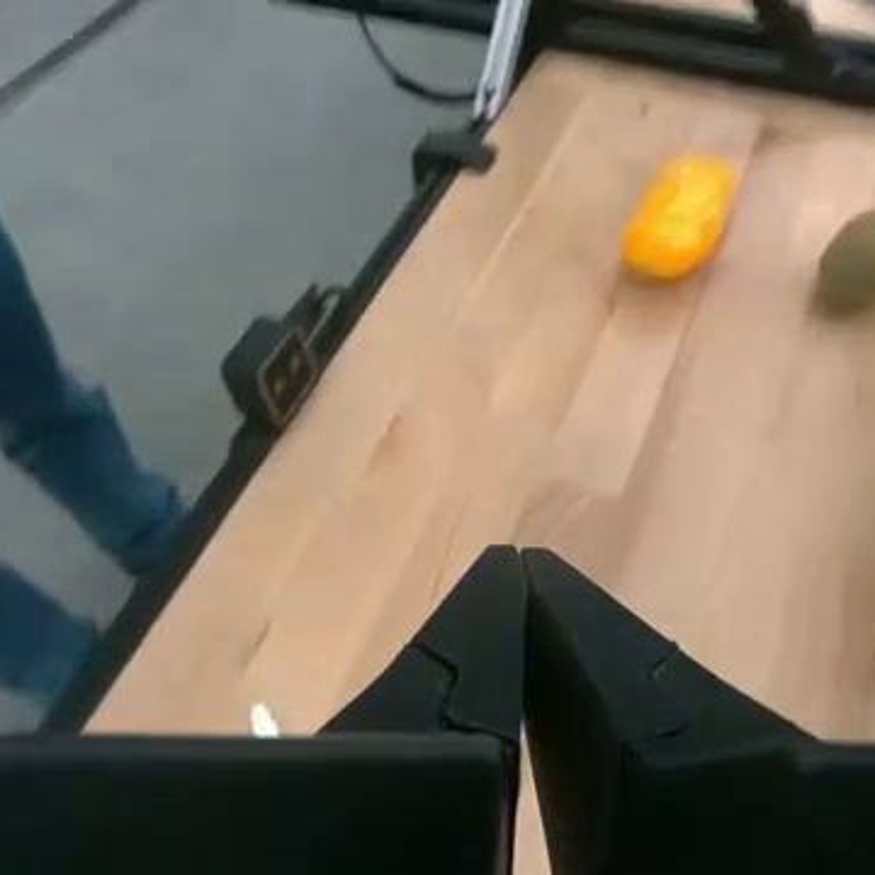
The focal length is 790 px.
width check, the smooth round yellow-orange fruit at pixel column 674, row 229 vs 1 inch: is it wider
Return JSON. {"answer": true}
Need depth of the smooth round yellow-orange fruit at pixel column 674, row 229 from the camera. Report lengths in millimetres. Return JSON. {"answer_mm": 479}
